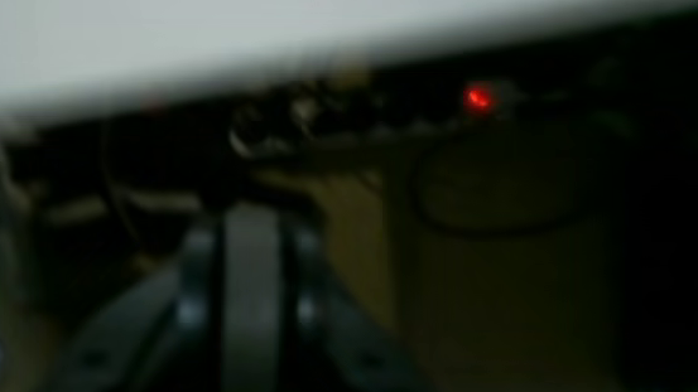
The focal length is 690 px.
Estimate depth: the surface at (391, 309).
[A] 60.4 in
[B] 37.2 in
[B]
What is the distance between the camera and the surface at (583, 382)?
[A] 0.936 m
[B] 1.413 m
[A]
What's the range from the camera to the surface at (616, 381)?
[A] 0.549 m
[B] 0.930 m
[B]
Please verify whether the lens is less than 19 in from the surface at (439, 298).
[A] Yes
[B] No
[B]
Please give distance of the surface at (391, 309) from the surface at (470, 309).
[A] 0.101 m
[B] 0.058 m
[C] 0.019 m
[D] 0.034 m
[A]
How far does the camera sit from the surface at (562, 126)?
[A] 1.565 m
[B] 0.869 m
[B]
